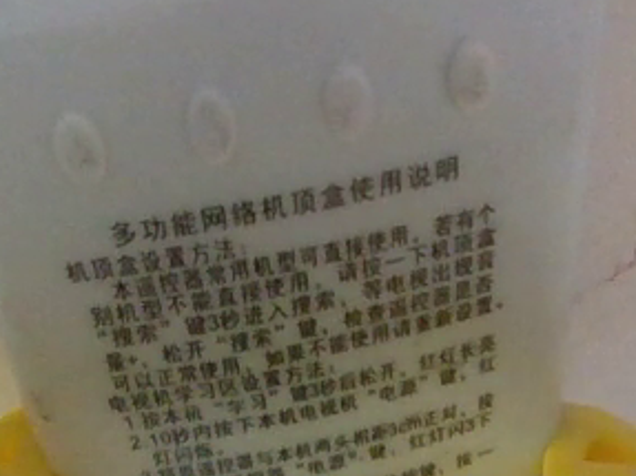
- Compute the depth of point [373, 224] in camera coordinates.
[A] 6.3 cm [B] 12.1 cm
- A
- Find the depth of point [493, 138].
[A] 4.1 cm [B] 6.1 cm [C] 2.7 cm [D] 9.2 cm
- B
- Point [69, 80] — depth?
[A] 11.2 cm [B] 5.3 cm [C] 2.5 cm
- B
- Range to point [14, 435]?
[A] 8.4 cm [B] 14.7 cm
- A
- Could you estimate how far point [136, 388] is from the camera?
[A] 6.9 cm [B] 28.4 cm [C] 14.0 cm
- A
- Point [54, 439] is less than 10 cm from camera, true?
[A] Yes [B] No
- A
